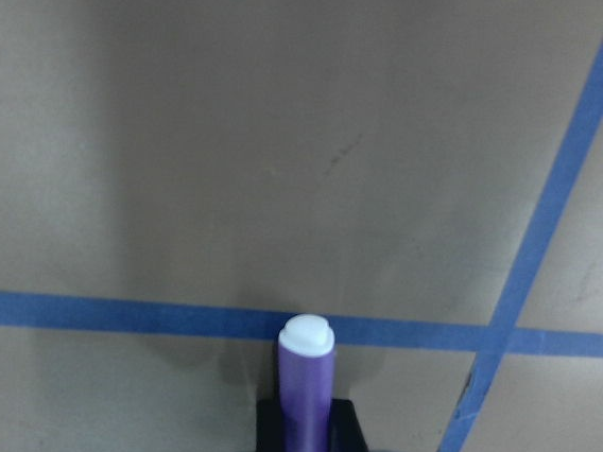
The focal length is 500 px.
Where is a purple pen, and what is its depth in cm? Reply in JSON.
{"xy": [307, 336], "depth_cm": 14.8}
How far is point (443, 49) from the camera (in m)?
0.144
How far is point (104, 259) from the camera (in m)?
0.153
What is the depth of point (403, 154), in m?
0.156
